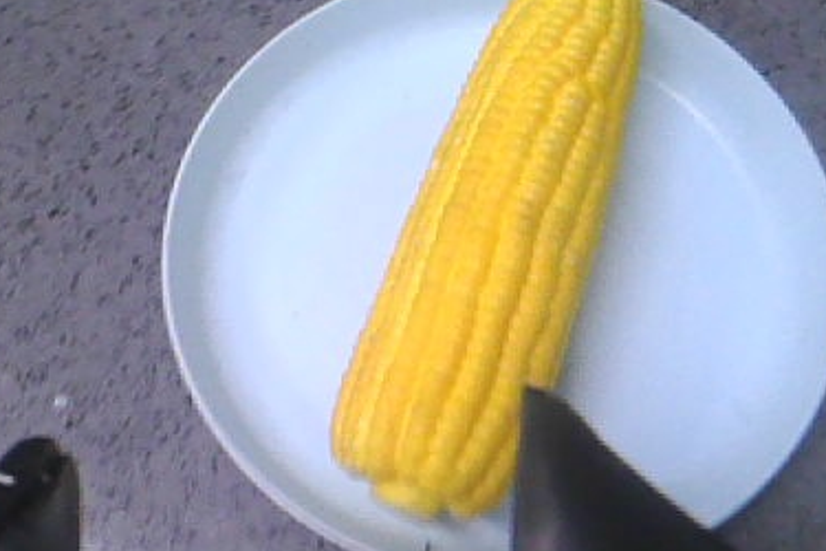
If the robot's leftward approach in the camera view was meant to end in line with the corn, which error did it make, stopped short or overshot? Overshot
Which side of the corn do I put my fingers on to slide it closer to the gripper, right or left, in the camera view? Right
